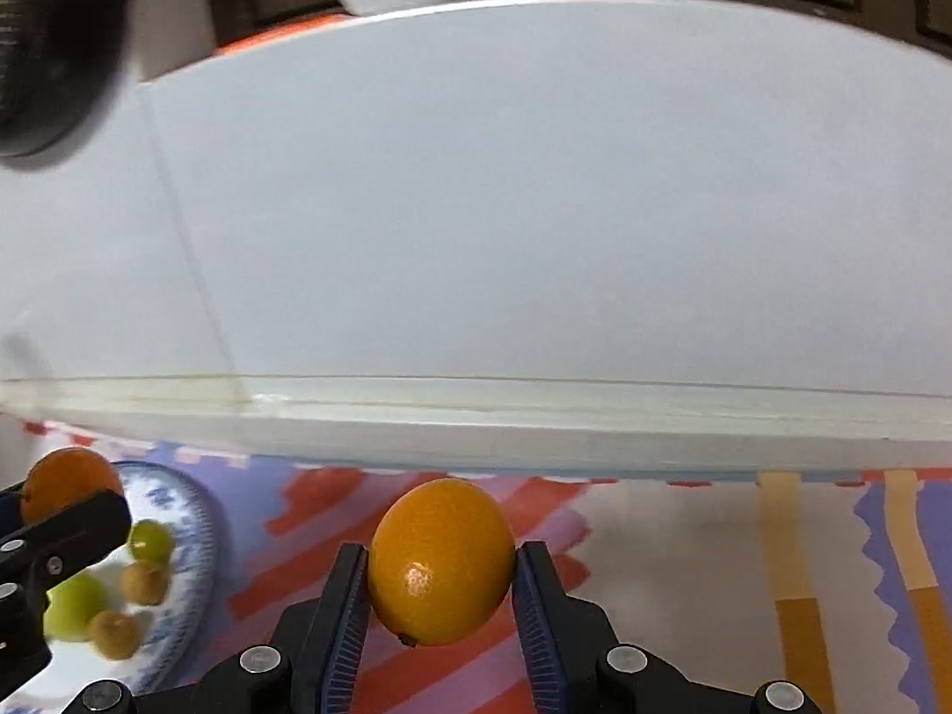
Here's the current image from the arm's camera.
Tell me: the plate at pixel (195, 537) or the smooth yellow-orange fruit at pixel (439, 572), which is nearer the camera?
The smooth yellow-orange fruit is the nearer one.
